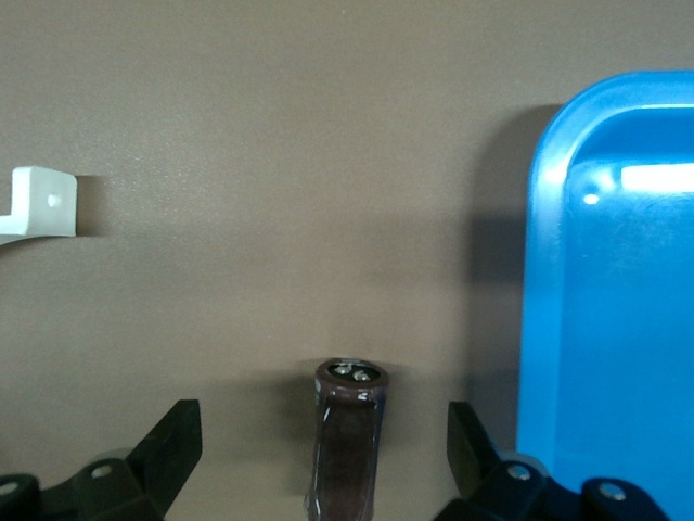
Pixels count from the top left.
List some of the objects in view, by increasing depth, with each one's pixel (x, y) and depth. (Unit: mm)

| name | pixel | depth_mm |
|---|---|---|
| white plastic bracket | [43, 201] | 157 |
| blue plastic tray | [607, 370] | 180 |

